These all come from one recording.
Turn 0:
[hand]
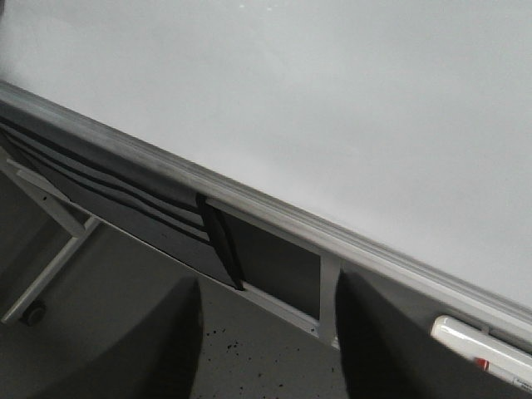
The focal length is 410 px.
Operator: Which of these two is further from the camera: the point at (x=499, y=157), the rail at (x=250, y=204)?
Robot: the rail at (x=250, y=204)
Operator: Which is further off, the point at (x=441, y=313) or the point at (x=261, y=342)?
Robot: the point at (x=261, y=342)
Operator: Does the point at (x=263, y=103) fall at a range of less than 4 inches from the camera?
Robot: no
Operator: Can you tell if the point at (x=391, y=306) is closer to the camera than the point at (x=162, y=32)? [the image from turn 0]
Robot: yes
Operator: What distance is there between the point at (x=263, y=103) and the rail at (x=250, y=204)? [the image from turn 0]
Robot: 3 inches
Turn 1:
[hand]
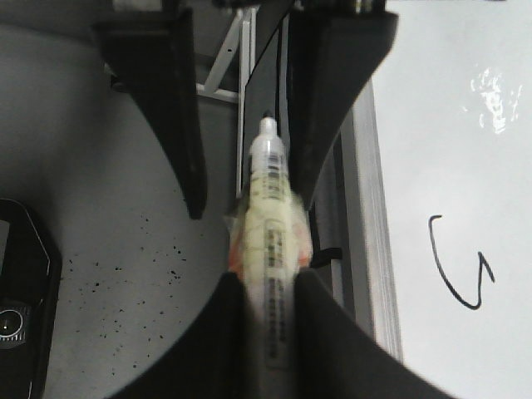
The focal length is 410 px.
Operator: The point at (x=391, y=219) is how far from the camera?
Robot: 12 inches
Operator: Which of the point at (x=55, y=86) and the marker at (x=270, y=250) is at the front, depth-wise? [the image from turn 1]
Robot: the marker at (x=270, y=250)
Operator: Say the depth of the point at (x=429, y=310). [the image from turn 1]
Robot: 11 inches
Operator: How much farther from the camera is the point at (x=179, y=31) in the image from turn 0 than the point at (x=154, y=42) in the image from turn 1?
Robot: 6 inches
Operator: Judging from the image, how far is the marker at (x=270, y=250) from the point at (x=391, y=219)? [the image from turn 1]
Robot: 9 inches
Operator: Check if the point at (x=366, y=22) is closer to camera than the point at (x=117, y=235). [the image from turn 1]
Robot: yes
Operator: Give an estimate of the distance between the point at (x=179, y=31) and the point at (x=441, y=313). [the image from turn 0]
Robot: 12 inches
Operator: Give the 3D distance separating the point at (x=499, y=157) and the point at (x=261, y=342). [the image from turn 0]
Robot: 36 inches
